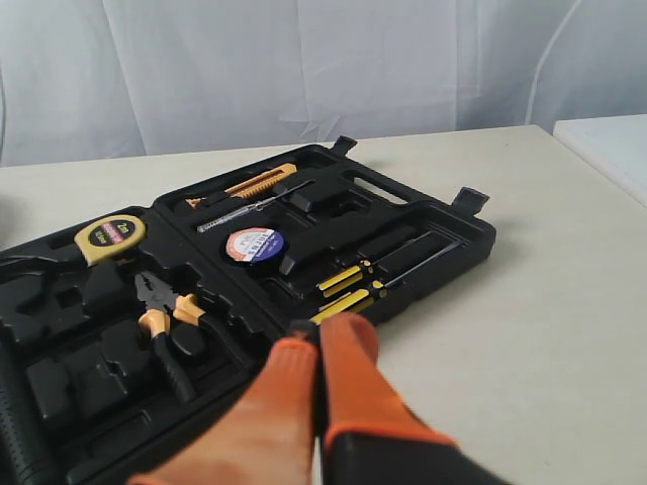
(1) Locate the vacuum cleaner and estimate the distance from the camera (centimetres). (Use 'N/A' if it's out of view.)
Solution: N/A
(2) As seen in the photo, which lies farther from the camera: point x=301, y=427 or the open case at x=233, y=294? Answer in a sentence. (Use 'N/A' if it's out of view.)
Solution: The open case at x=233, y=294 is further away.
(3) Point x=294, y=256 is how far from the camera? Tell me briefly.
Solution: 43.2 cm or so.
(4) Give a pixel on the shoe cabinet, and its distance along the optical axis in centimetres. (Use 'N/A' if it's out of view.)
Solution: N/A
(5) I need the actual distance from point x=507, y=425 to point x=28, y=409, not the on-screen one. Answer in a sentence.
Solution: I get 29.2 cm.
